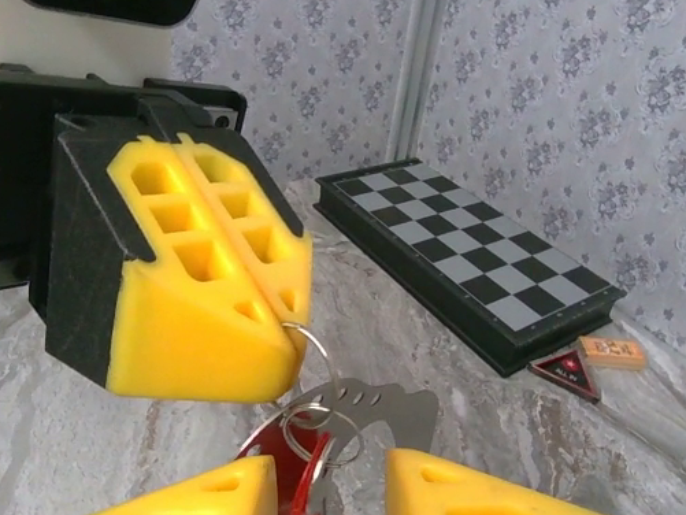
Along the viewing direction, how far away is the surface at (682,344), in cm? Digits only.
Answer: 59.7
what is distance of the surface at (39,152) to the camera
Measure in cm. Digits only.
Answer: 12.9
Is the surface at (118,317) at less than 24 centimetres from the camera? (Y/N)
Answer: Y
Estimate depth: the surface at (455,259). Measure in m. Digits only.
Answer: 0.602
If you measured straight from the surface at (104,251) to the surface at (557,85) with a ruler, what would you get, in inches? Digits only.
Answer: 26.7
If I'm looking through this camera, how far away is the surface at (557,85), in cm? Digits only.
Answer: 67.1
